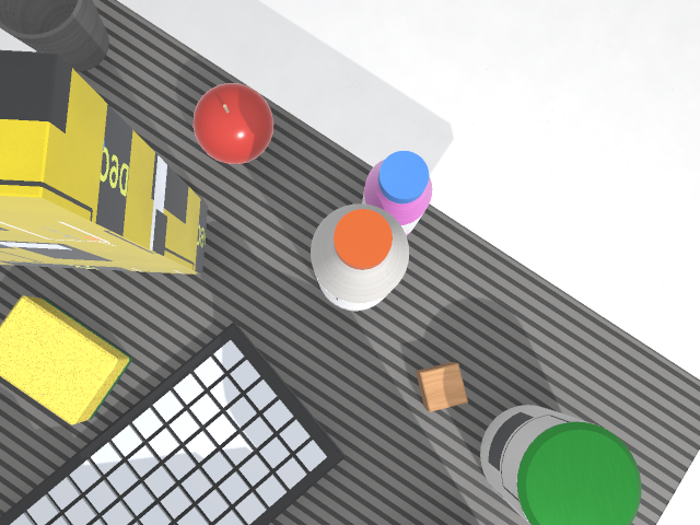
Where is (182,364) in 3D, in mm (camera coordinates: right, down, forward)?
(-128, 78, 491)

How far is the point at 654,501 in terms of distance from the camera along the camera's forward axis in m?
0.48

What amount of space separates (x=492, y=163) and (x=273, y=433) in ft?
2.75

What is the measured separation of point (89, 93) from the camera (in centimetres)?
26.7

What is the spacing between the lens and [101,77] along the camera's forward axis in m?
0.52

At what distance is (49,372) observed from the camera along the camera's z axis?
0.45m

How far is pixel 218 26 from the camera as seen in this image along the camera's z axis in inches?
47.51

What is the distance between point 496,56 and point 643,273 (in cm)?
48.4

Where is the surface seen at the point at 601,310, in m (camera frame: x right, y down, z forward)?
(0.450, 0.085, 1.153)

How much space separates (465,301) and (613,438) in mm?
154

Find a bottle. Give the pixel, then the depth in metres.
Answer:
(360,252), 0.326 metres

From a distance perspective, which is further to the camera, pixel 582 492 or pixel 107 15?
pixel 107 15

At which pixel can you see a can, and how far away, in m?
(560, 468), 0.378 m

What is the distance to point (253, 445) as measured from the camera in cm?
47.1

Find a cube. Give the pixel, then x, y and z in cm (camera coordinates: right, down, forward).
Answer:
[441, 386], at (6.6, 8.9, 46.3)

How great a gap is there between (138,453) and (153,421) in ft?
0.08

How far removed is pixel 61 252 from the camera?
39.4cm

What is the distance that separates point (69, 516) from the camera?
1.509 ft

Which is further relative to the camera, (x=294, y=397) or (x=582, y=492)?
(x=294, y=397)

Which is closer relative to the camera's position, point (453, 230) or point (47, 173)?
point (47, 173)

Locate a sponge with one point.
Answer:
(58,359)
